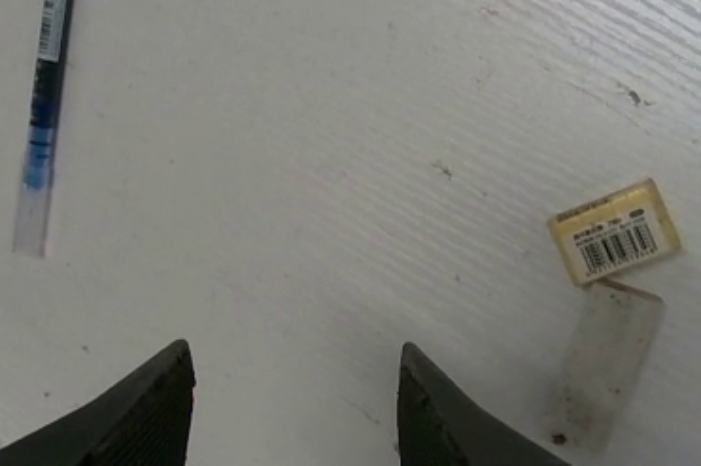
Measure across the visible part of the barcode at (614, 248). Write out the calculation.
Physical span ~ 2.0 cm
Edge pixels: (584, 260), (652, 235)
Span in pixels = sqrt((652 - 584)**2 + (260 - 235)**2) = 72 px
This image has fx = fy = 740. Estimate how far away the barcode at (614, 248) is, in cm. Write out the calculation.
Depth = focal length * physical span / span in pixels = 740 * 2.0 / 72 = 20.6 cm
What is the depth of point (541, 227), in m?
0.237
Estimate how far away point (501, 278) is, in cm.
24.5
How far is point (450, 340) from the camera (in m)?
0.255
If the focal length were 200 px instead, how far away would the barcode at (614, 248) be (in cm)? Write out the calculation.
Depth = focal length * physical span / span in pixels = 200 * 2.0 / 72 = 5.6 cm
